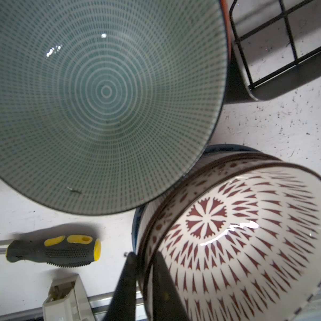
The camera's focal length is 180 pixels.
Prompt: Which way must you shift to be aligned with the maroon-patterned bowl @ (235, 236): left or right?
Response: Right, judging by the image.

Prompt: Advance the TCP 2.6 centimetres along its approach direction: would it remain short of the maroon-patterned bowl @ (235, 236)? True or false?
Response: true

